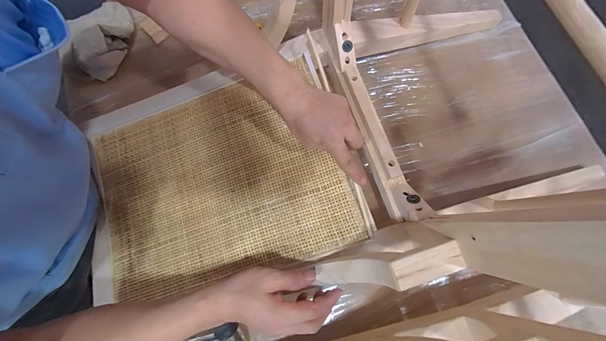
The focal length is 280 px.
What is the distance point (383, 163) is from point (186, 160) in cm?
34.8

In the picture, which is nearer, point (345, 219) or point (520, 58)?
point (345, 219)

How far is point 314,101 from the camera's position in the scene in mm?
384

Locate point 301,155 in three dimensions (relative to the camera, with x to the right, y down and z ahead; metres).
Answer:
(-0.003, -0.026, 0.468)

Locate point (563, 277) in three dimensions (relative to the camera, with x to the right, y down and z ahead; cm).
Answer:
(16.7, 6.9, 17.6)

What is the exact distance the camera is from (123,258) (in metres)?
0.492

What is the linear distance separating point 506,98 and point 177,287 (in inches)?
28.66

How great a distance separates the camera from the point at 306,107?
0.382 metres

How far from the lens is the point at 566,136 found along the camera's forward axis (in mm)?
543

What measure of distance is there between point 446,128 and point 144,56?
0.678 m

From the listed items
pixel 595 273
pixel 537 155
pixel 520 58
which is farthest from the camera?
pixel 520 58

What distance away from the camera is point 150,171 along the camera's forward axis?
0.515 m

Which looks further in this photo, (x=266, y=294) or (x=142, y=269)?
(x=142, y=269)

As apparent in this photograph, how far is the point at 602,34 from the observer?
0.241 meters

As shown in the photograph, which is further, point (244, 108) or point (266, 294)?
point (244, 108)

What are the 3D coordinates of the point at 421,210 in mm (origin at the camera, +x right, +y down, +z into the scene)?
(163, 55, 382)

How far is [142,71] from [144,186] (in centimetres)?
27.9

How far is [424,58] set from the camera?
603mm

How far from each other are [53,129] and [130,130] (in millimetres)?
253

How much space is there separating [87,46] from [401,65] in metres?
0.667

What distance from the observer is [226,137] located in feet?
1.652

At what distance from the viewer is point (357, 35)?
0.515 meters

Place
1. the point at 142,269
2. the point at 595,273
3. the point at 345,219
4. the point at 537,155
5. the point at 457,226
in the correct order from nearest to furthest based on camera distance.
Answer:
the point at 595,273, the point at 457,226, the point at 345,219, the point at 142,269, the point at 537,155
